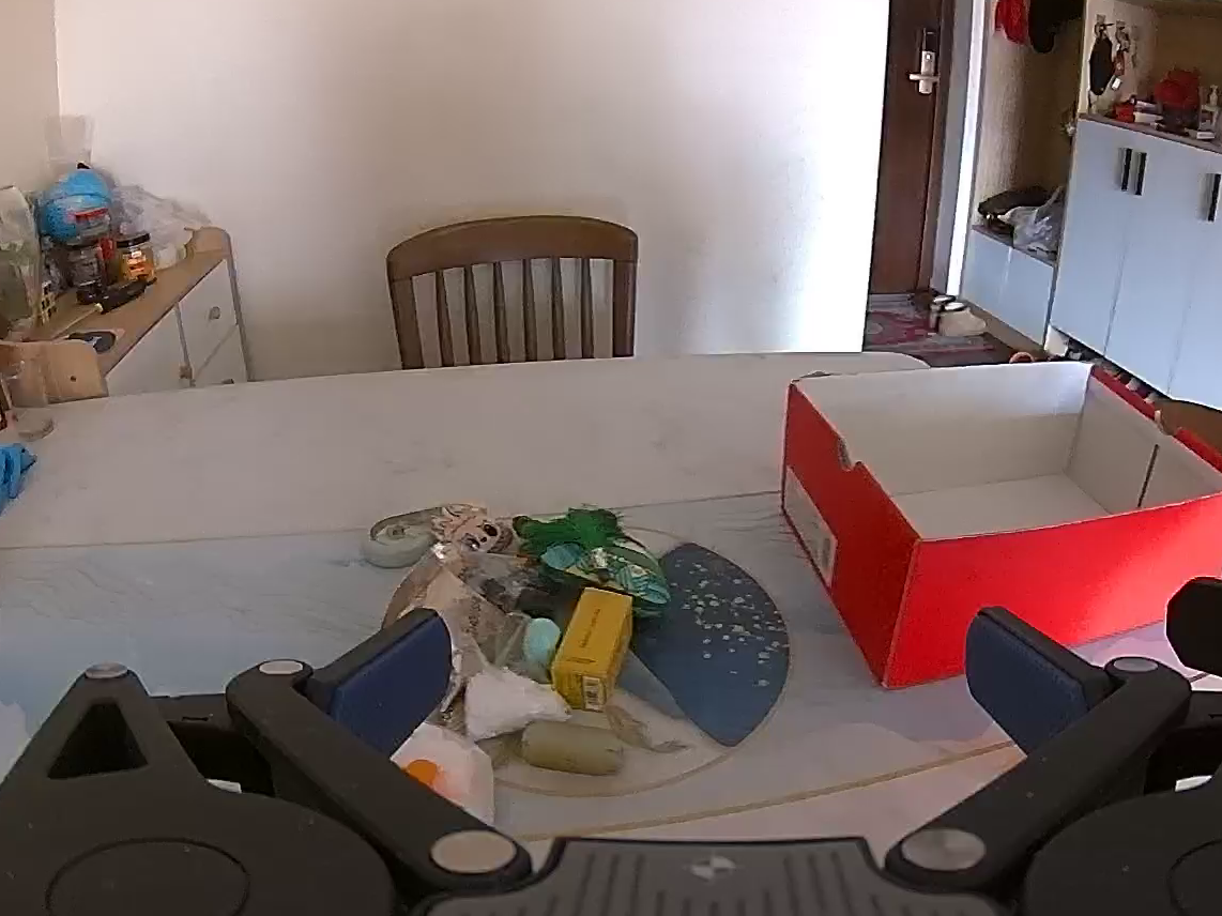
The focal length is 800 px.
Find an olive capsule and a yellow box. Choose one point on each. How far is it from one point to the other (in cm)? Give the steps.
Olive capsule: pixel (570, 748), depth ≈ 38.1 cm
Yellow box: pixel (594, 647), depth ≈ 42.7 cm
Offset in the image plane ≈ 4.3 cm
Depth offset = 42.7 - 38.1 = 4.6 cm
Distance = √(offset in the image plane² + depth offset²) = √(4.3² + 4.6²) = 6.3 cm
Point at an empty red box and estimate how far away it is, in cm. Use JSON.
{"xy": [996, 567], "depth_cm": 41.4}
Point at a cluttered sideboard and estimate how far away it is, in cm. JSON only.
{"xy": [151, 310], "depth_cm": 96.3}
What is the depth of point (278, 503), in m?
0.591
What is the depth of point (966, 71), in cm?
294.5
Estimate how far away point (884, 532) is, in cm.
43.1
